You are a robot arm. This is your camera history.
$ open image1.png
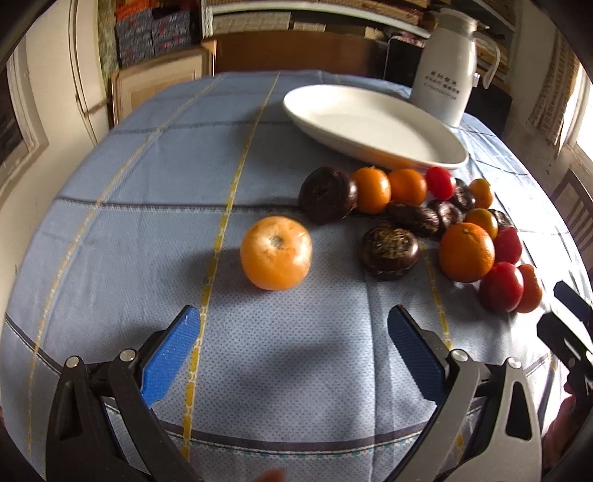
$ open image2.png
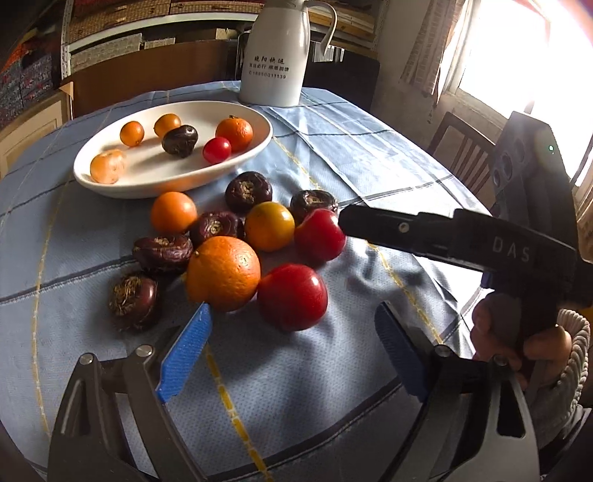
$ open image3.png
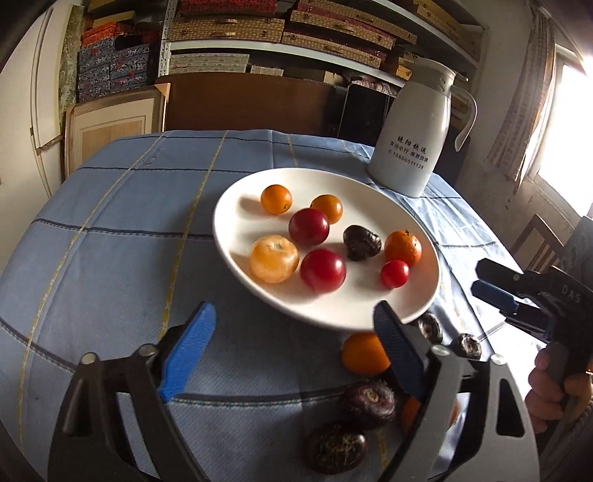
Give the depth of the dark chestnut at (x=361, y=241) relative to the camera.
8.6 inches
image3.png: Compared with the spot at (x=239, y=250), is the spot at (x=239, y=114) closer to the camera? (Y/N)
N
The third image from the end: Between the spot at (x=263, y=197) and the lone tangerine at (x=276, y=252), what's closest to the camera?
The lone tangerine at (x=276, y=252)
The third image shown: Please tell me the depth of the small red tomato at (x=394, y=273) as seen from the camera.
8.2 inches
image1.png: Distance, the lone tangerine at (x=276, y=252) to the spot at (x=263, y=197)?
3.3 inches
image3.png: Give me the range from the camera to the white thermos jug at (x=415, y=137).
13.9 inches
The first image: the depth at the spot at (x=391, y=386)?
4.0 inches
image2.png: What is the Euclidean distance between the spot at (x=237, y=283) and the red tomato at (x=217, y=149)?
6.3 inches
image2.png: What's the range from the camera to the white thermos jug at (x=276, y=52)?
13.0 inches
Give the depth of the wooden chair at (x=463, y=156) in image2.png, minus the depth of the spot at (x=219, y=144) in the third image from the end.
13.3 inches
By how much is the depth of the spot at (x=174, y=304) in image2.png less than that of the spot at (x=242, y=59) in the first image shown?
28.3 inches
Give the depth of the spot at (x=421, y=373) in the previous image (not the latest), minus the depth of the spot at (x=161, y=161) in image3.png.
-11.5 inches
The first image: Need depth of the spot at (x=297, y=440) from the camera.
3.3 inches
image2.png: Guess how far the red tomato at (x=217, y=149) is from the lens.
8.4 inches
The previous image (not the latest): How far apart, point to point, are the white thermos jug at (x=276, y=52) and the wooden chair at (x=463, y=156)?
26.5 inches
